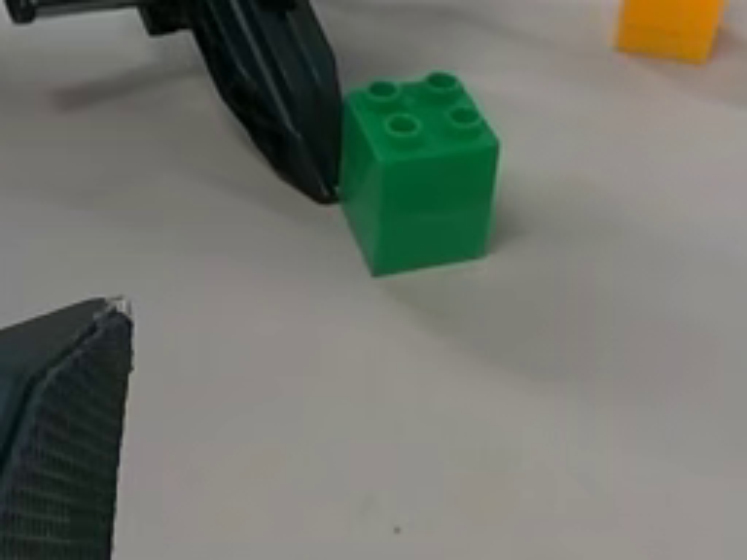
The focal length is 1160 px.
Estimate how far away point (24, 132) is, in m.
0.333
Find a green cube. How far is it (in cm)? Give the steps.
Pixel: (424, 176)
Edge pixels: (405, 79), (433, 266)
Span in pixels = sqrt((433 - 405)^2 + (266 - 79)^2) = 189 px
Real span ≈ 4.8 cm
Distance from the camera = focal length * real span / span in pixels = 1160 * 4.8 / 189 = 29.5 cm
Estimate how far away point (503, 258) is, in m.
0.295
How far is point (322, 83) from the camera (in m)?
0.318
